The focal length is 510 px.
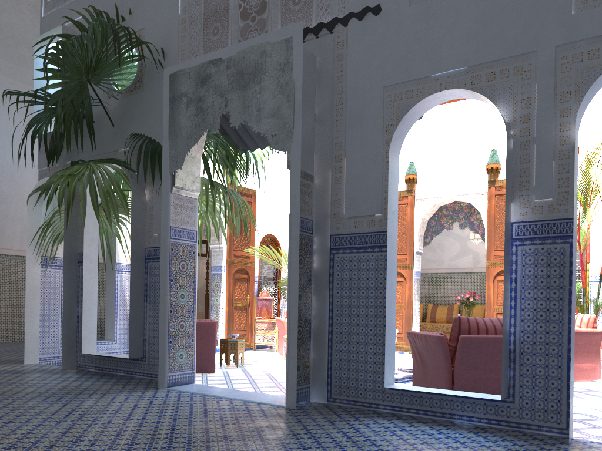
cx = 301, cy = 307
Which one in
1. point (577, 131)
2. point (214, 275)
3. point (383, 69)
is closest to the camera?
point (577, 131)

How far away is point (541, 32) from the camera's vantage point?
8.76 ft

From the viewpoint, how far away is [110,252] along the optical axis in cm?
602

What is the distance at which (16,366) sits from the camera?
499 cm

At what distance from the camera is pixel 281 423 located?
278 centimetres

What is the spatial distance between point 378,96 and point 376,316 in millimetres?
1361

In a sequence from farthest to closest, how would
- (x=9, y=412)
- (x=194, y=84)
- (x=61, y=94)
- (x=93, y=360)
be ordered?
(x=93, y=360), (x=61, y=94), (x=194, y=84), (x=9, y=412)

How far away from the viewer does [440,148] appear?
768 cm

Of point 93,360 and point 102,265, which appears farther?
point 102,265

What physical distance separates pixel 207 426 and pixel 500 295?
5.57 metres

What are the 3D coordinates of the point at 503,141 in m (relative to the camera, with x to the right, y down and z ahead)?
(2.83, -2.31, 7.19)

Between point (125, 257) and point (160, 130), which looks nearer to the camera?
point (160, 130)

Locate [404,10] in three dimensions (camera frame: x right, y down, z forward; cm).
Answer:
(62, -178, 309)

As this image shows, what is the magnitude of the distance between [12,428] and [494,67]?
10.3 ft

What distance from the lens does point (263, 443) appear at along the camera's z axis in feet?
7.78

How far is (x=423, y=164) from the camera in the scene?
7.82m

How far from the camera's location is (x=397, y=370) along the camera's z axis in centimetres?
563

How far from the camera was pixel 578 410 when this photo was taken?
12.4 feet

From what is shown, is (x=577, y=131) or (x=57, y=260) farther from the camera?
(x=57, y=260)

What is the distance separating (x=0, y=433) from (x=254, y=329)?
18.9ft

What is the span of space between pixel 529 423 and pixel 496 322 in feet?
3.46

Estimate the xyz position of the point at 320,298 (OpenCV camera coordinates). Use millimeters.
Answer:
(131, -58, 3423)

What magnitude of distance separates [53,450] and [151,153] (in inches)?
109
